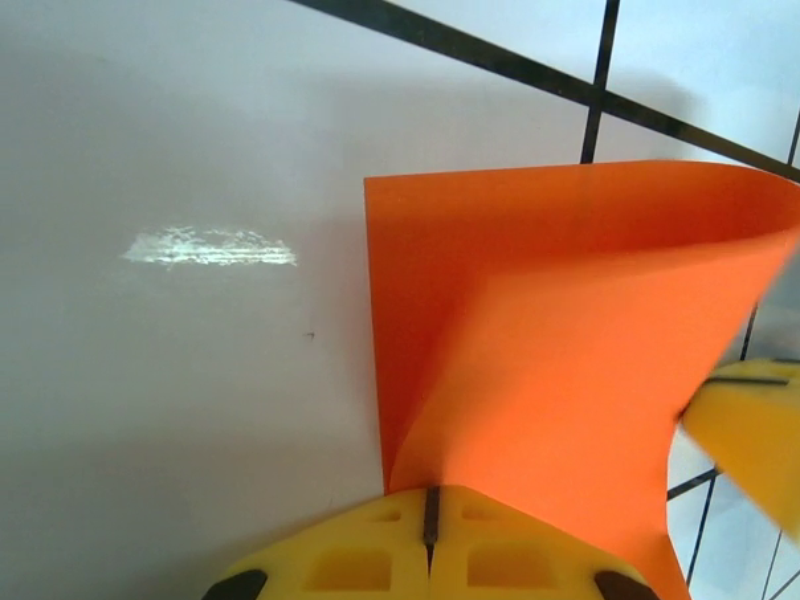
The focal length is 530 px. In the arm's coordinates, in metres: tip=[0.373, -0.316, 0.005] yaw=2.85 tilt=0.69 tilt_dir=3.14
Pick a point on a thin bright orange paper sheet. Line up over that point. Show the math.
Thin bright orange paper sheet: at (558, 305)
Where the gripper would land: (426, 509)
Gap right in the picture ~ 0.023 m
Gap up in the picture ~ 0.035 m
Picture right, in the arm's axes = (cos(yaw), sin(yaw)) = (cos(2.85), sin(2.85)) = (-0.958, 0.287)
Picture up, in the arm's axes = (-sin(yaw), cos(yaw)) = (-0.287, -0.958)
Move = gap right * picture right + gap up * picture up = 0.023 * (-0.958, 0.287) + 0.035 * (-0.287, -0.958) = (-0.032, -0.027) m
Goal = tip + move = (0.373, -0.316) + (-0.032, -0.027) = (0.341, -0.343) m
Distance to move = sqrt((-0.032)**2 + (-0.027)**2) = 0.042 m
Lined up before the move (within 0.02 m)? 0.042 >= 0.02, so no
